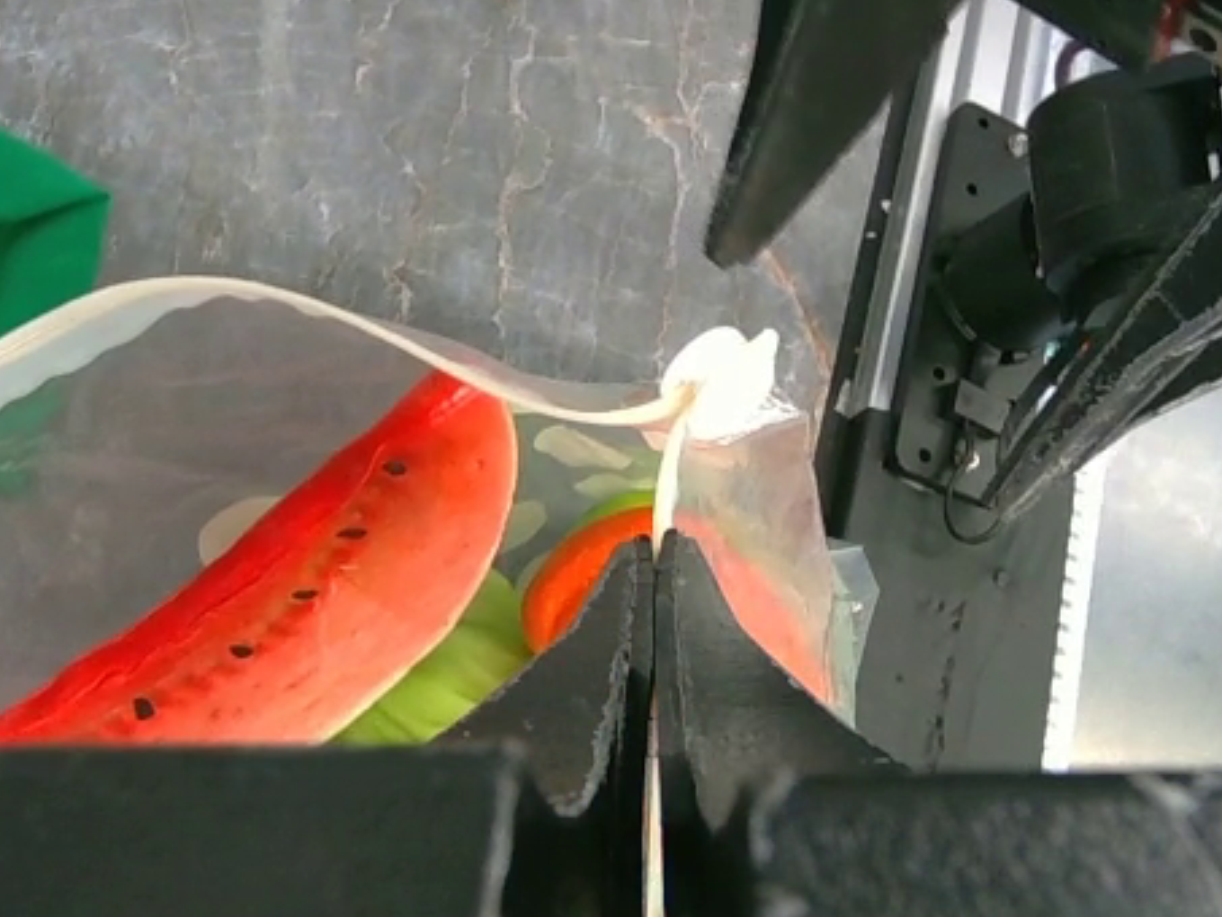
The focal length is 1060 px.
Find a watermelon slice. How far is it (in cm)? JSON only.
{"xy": [357, 575], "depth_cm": 21.9}
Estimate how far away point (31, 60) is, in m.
0.372
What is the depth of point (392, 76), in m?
0.421
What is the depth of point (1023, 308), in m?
0.447
